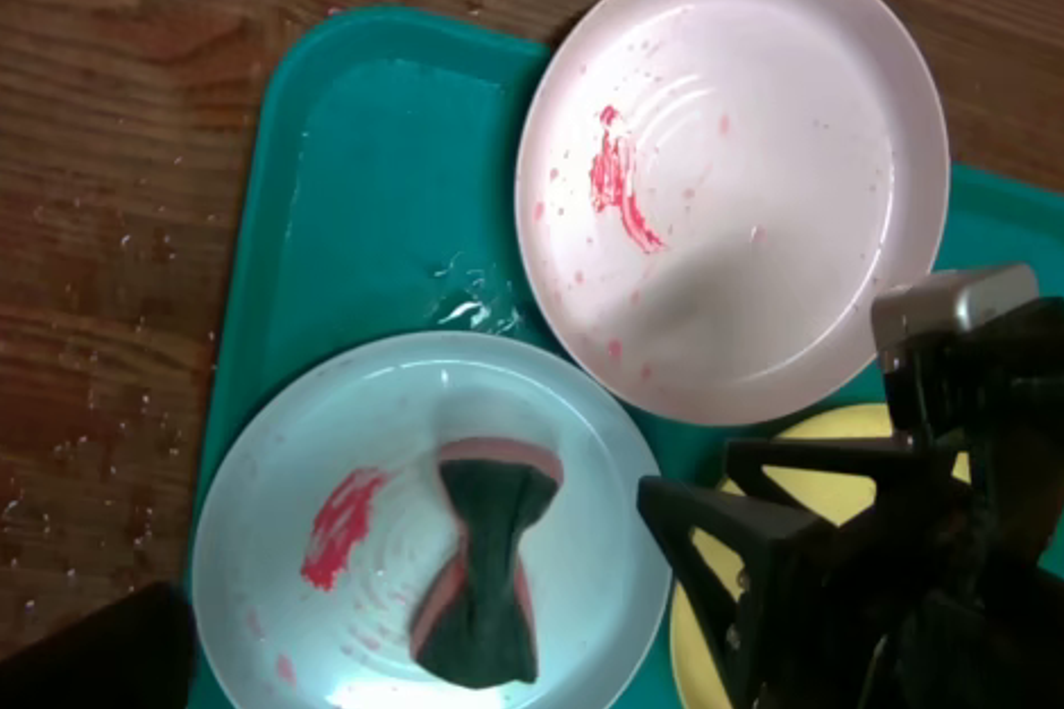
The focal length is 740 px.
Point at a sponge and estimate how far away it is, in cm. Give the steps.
Location: (472, 630)
Edges: (470, 687), (501, 440)
Size in pixels = √((501 − 470)² + (687 − 440)²) = 249 px
Physical size ≈ 9.6 cm
Distance from the camera = focal length × physical size ÷ size in pixels = 740 × 9.6 ÷ 249 = 28.5 cm
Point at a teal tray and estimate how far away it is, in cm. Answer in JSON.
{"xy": [376, 257], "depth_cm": 28.9}
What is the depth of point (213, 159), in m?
0.276
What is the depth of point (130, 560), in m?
0.281
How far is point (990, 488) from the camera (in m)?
0.165
